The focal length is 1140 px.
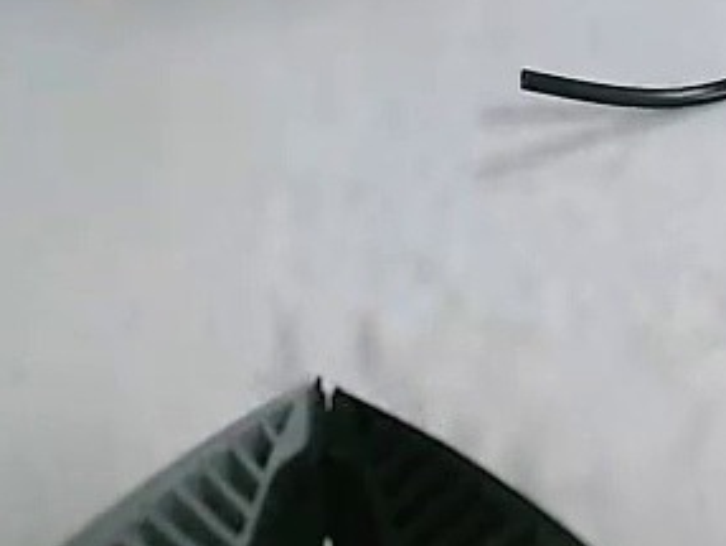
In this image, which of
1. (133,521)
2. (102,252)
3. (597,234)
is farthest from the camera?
(102,252)

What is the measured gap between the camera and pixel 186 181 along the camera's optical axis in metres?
0.314

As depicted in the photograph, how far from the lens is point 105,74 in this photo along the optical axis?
1.138ft

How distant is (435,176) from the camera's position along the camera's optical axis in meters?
0.292

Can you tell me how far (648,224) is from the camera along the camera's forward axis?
268 millimetres

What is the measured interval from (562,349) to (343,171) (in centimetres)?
8.0

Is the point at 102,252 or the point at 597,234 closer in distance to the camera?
the point at 597,234

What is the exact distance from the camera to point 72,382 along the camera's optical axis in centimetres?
28.6

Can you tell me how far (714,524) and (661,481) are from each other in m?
0.013

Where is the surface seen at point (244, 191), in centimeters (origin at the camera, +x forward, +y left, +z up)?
(30.6, 3.2, 2.2)

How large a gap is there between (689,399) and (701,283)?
2.9 centimetres

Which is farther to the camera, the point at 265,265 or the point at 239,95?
the point at 239,95

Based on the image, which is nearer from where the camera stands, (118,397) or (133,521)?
(133,521)

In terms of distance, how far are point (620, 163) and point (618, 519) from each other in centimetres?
9.1

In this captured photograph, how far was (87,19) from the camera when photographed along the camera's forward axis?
36.5 cm

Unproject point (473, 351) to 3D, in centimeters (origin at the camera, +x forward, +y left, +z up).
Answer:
(26.1, -2.5, -1.8)

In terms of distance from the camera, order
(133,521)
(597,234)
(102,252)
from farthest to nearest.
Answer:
(102,252)
(597,234)
(133,521)

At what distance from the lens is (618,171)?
278mm

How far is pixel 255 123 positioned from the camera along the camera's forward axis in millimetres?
320

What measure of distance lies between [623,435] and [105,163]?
0.166 meters

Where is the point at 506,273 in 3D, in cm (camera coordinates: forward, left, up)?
(27.1, -3.4, 0.0)

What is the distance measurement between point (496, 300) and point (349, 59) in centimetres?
9.5

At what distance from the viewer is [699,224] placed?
10.40 inches
